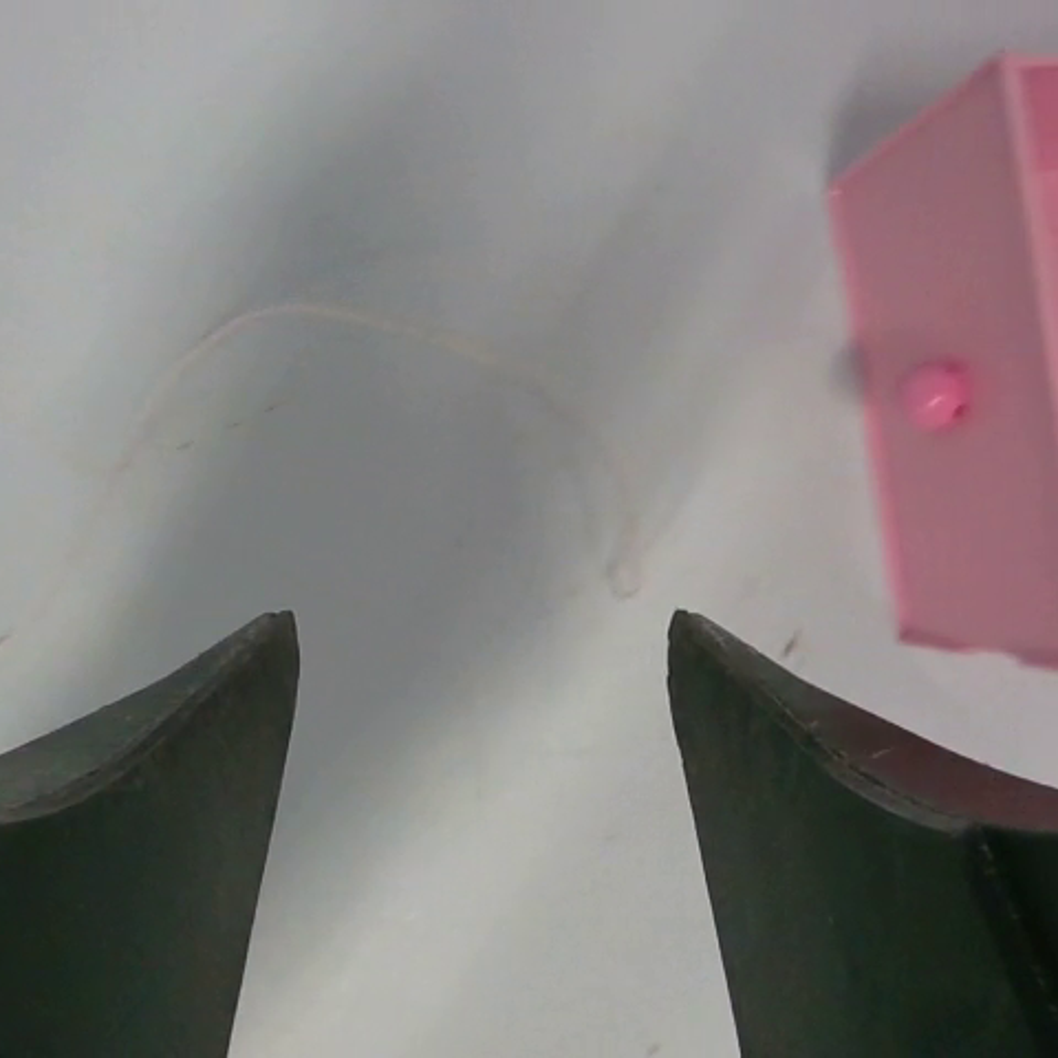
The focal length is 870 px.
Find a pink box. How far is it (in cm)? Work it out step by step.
Pixel: (1008, 232)
Endpoints: (1006, 56), (1006, 651)
Size in pixels = 651 - 56 = 595 px
True size ≈ 14.8 cm
Depth = focal length * true size / size in pixels = 870 * 14.8 / 595 = 21.6 cm
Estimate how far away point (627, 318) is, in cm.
26.3
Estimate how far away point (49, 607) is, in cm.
23.4
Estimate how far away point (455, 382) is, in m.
0.25
